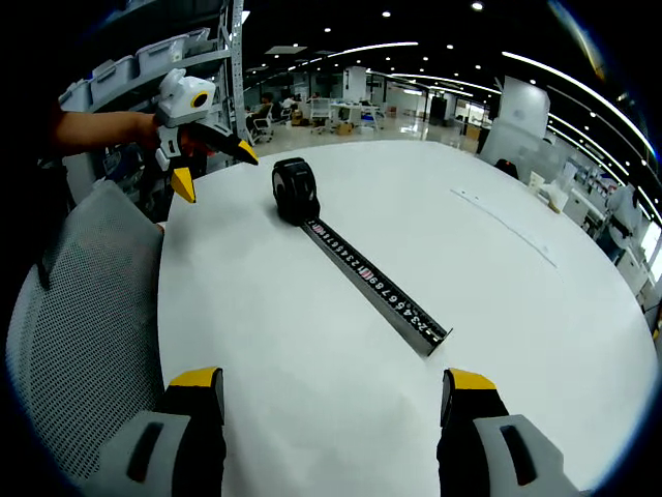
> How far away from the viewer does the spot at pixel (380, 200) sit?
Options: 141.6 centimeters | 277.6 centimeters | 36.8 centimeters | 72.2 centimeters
36.8 centimeters
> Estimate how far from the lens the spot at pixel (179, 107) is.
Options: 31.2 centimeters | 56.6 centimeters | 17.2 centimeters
17.2 centimeters
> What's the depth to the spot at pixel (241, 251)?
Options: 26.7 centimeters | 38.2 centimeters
26.7 centimeters
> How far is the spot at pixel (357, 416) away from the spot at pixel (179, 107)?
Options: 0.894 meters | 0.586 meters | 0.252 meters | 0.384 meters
0.384 meters
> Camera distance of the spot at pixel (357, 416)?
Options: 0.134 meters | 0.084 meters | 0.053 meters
0.134 meters
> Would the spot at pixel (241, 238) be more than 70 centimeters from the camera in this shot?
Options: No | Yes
No
